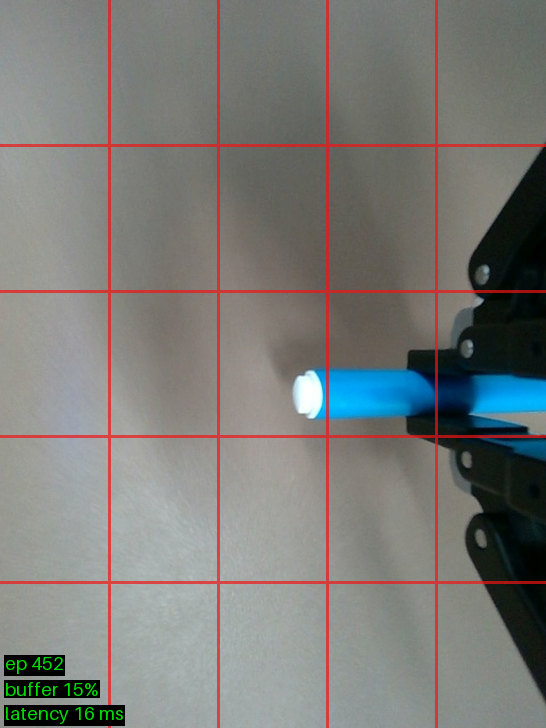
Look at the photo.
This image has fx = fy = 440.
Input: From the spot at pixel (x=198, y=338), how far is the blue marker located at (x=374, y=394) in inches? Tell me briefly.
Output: Just about 2.7 in.
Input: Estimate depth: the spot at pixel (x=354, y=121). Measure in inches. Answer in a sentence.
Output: That's 7.3 in.
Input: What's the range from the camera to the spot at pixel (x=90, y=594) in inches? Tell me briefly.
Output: 6.0 in.
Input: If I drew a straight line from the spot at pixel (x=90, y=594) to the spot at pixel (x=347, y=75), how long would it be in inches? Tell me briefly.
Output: Best guess: 8.9 in.
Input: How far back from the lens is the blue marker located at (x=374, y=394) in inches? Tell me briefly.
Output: Maybe 5.5 in.
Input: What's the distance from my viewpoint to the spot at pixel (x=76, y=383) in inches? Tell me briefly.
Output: About 6.0 in.
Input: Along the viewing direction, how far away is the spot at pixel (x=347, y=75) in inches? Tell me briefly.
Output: About 7.3 in.
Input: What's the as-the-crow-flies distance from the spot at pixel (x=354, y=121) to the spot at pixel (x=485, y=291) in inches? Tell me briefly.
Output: 4.5 in
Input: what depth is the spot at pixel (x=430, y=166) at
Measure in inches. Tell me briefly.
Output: Estimated at 7.6 in.
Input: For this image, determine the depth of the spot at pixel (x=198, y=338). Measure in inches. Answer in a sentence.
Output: It's roughly 6.5 in from the lens.
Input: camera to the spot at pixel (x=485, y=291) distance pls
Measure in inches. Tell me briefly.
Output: Roughly 4.3 in from the viewpoint.
